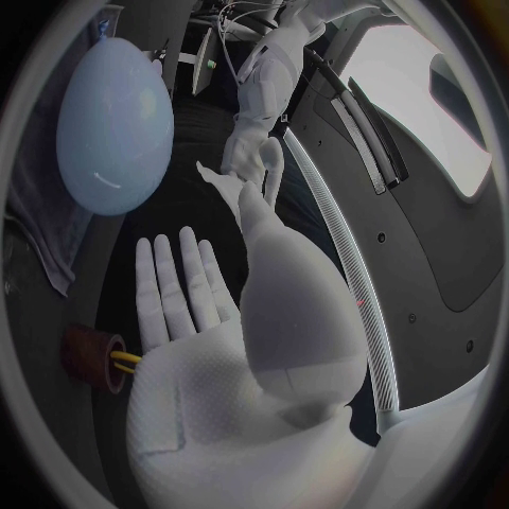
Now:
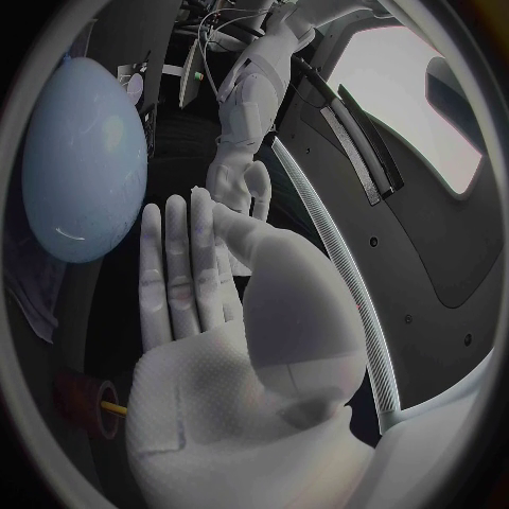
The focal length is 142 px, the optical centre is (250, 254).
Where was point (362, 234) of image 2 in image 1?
[369, 229]
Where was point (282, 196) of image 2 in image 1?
[292, 186]
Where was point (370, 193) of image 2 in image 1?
[376, 183]
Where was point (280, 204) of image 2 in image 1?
[290, 193]
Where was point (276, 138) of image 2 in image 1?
[287, 129]
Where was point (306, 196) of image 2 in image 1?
[316, 188]
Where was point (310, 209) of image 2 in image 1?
[318, 199]
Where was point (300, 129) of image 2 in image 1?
[312, 121]
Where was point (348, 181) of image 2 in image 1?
[358, 175]
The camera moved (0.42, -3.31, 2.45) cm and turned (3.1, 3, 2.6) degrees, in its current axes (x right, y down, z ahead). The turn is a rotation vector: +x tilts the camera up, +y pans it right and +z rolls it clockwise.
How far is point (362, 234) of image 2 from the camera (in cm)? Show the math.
Same point in image 1: (369, 229)
Lens distortion: too large to triangulate
Depth by eye ~ 117.6 cm
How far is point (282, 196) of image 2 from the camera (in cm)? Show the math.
Same point in image 1: (292, 186)
Lens distortion: too large to triangulate
Depth by eye ~ 158.5 cm
